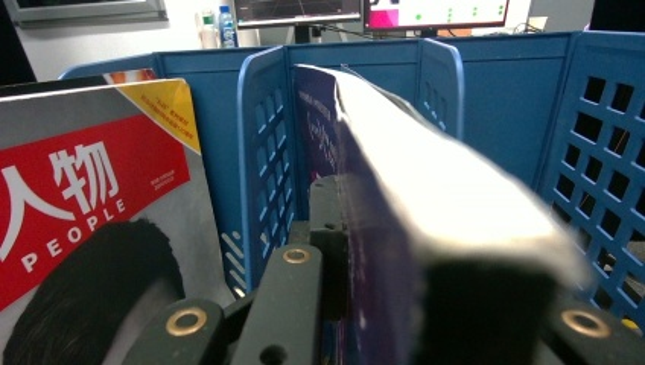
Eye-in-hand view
**Tell which is farther away: the blue file rack at pixel (266, 114) or the point at (37, 304).**
blue file rack at pixel (266, 114)

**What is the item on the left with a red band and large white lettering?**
A magazine.

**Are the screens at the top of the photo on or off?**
They are on.

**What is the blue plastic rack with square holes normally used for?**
It is used for holding magazines, books or files upright.

**Quick one: depth of the point at (583, 161) in cm?**
17.3

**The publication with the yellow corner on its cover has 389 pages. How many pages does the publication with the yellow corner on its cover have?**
It has 389 pages.

**I'd like to know the distance between the point at (37, 304) and the blue file rack at pixel (266, 114). (in cm)**
11.8

